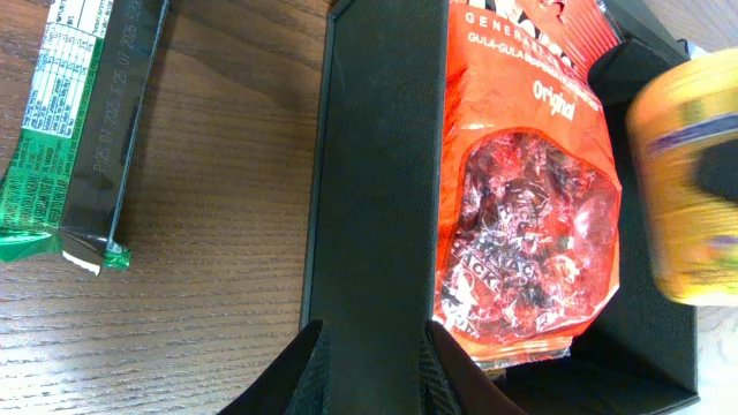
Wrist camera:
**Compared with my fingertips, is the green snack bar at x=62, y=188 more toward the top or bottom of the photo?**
Top.

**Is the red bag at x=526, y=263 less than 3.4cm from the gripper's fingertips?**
No.

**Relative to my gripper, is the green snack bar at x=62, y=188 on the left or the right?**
Left.

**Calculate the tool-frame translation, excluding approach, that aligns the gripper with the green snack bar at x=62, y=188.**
9.1cm to the left and 2.9cm up.

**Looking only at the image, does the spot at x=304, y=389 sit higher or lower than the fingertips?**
Lower.

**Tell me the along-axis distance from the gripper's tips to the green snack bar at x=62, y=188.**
3.1cm.

